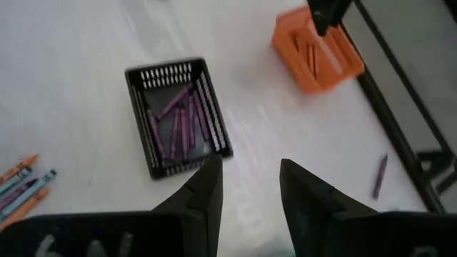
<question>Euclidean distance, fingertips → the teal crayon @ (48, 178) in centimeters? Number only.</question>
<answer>32.1</answer>
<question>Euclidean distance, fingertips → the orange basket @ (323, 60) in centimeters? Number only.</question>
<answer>41.6</answer>
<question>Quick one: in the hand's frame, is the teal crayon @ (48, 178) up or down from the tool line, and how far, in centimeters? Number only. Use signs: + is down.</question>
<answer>11.2</answer>
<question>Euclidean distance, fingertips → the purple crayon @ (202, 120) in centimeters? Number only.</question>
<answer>26.6</answer>
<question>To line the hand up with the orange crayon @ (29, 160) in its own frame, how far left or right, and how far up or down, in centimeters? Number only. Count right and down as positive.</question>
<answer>(-27.6, 9.1)</answer>
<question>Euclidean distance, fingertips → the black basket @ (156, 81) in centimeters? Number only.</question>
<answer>28.3</answer>
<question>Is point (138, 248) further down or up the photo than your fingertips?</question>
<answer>down</answer>
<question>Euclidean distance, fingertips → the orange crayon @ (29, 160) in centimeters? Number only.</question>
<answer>33.7</answer>
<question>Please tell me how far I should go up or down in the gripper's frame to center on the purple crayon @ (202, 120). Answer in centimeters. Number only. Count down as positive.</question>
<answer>6.1</answer>
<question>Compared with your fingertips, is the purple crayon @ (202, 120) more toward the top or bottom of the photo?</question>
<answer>top</answer>
